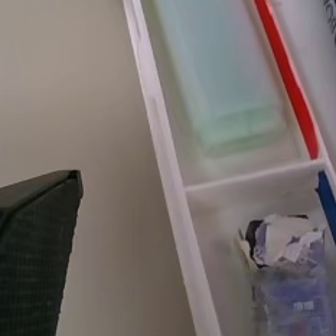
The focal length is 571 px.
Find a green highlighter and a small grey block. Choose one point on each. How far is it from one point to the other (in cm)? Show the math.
Green highlighter: pixel (191, 20), depth ≈ 15.9 cm
Small grey block: pixel (293, 316), depth ≈ 12.0 cm
Gap in the image plane ≈ 7.4 cm
Depth gap = 15.9 − 12.0 = 3.9 cm
Total distance = √(gap in the image plane² + depth gap²) = √(7.4² + 3.9²) = 8.4 cm
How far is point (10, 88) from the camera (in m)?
0.160
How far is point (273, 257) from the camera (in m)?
0.125
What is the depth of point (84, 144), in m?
0.153
